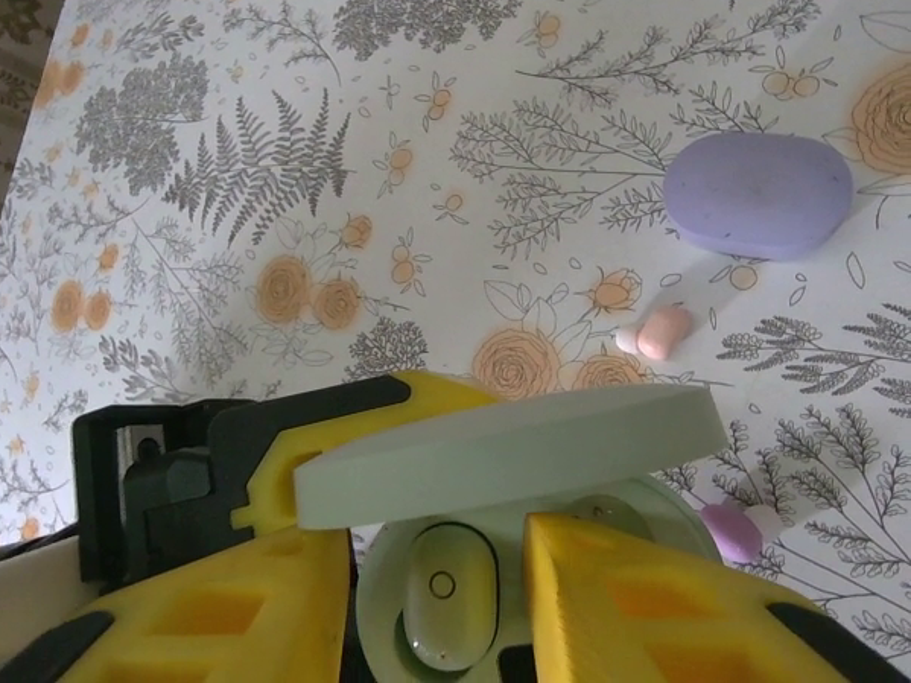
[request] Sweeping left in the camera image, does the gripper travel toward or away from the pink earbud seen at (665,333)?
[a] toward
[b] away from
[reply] [b]
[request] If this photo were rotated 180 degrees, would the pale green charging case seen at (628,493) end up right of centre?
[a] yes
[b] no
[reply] [b]
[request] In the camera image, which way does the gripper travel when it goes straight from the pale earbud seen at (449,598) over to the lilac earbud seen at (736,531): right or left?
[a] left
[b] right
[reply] [b]
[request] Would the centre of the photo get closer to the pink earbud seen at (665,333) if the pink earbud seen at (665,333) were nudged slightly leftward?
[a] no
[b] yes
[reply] [b]
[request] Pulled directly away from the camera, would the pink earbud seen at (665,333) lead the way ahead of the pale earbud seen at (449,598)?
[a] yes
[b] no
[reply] [a]
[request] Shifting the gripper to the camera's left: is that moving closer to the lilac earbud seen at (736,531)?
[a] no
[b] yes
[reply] [a]
